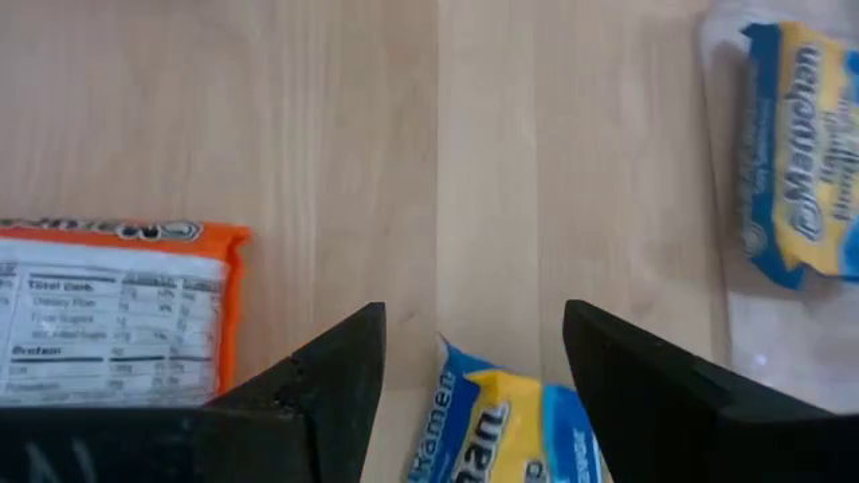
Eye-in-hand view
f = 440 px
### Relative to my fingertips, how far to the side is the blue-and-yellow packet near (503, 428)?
About 0.5 inches to the right.

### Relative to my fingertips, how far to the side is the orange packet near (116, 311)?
About 3.8 inches to the left.

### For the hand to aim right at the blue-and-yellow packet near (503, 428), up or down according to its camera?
Go down to aim at the blue-and-yellow packet near (503, 428).

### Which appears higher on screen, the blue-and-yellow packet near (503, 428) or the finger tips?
In the image, the finger tips appear higher than the blue-and-yellow packet near (503, 428).

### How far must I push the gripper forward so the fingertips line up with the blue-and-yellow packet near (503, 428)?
0.6 inches from the fingertips.

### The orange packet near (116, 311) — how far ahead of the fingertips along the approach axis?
0.3 inches forward.

